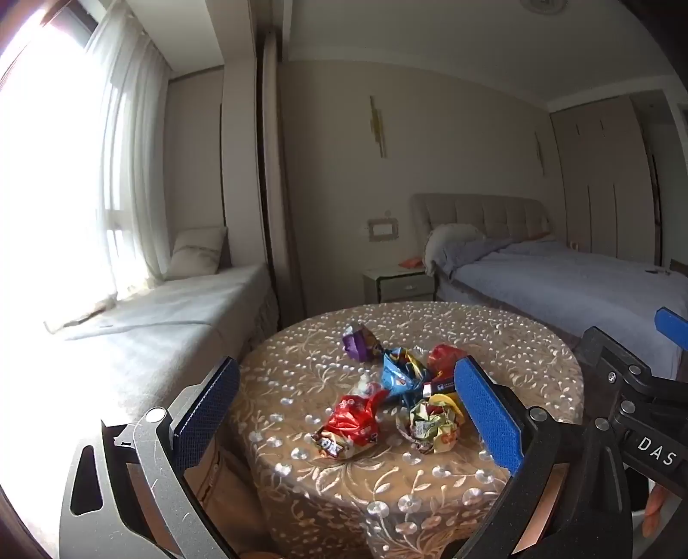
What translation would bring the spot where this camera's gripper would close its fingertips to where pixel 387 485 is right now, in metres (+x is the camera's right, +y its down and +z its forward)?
(0.046, 0.184, 0.100)

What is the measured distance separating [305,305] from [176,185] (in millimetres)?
1346

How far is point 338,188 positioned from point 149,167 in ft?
4.61

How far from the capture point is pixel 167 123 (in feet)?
4.37

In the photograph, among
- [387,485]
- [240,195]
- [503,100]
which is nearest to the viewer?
[387,485]

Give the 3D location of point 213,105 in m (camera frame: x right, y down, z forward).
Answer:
(-0.939, -1.300, 1.378)

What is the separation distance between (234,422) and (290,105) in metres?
2.10

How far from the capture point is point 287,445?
316 mm

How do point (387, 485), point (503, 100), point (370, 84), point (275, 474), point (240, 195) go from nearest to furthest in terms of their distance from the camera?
point (387, 485)
point (275, 474)
point (240, 195)
point (370, 84)
point (503, 100)

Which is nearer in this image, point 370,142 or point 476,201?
point 370,142

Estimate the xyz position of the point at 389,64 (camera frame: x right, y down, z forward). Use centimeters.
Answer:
(39.0, -196.4, 168.6)

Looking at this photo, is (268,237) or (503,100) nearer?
(268,237)

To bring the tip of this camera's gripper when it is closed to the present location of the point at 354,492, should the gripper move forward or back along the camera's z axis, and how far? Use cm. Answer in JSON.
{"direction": "forward", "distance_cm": 9.9}

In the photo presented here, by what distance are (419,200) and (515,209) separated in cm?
108.1

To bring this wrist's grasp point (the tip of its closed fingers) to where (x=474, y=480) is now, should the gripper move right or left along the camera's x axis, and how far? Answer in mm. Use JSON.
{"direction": "right", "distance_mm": 140}

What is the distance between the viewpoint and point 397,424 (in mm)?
305

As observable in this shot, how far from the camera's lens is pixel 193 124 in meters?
1.39

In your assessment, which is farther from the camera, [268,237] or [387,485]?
[268,237]

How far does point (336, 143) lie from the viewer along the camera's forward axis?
70.96 inches

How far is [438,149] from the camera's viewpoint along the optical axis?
1.94 metres

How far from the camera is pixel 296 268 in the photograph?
1.85m

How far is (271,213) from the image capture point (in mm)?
1567

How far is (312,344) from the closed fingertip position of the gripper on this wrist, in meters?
0.52

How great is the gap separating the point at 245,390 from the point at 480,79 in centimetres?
317.8

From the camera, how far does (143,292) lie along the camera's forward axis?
1187 mm

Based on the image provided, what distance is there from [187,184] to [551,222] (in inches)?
141.24

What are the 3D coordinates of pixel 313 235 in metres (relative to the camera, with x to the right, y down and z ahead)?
(-0.243, -0.397, 1.974)
